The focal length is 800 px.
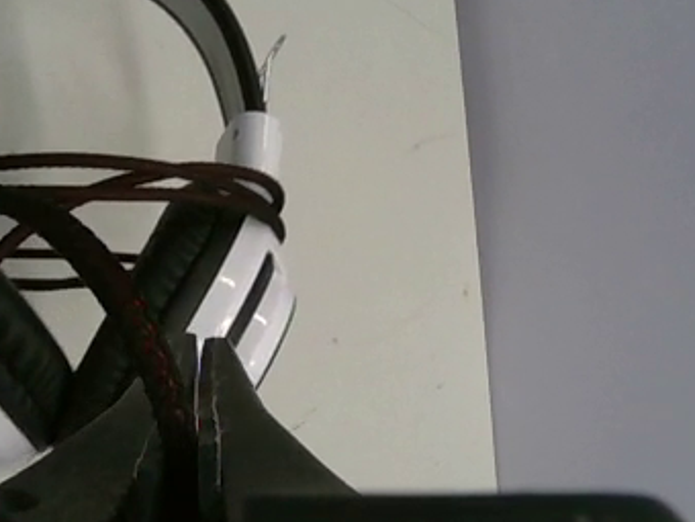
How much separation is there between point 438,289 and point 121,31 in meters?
0.328

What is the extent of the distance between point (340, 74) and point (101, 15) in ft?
0.614

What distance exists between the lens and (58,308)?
41.1cm

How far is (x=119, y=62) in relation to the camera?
17.07 inches

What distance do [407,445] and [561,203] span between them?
0.219m

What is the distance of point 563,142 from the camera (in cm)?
62.7

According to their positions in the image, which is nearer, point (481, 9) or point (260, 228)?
point (260, 228)

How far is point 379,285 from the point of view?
59.9 centimetres

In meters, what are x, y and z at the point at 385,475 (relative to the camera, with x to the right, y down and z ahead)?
(0.027, 0.162, 0.613)

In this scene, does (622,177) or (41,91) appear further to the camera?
(622,177)

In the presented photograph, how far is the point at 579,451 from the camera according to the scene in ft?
2.206

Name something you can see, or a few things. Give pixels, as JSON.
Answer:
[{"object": "cord", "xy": [88, 185]}]

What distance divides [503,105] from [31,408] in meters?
0.503

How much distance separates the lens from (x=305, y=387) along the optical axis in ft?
1.798

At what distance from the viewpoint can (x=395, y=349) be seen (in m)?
0.615

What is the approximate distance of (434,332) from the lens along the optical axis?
2.126 feet

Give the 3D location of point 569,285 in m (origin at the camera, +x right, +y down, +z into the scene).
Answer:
(0.169, 0.019, 0.648)

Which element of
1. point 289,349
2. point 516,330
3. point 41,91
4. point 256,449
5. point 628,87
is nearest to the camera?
point 256,449
